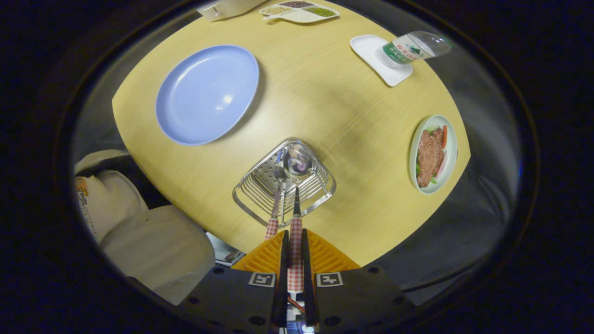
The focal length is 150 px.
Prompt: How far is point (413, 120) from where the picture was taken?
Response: About 231 millimeters

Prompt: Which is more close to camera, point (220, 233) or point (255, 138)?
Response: Point (255, 138)

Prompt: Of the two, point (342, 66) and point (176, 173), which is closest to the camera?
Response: Point (342, 66)

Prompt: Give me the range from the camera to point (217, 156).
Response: About 240 millimeters

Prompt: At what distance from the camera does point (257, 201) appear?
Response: About 265 millimeters

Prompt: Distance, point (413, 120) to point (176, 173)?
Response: About 518 millimeters

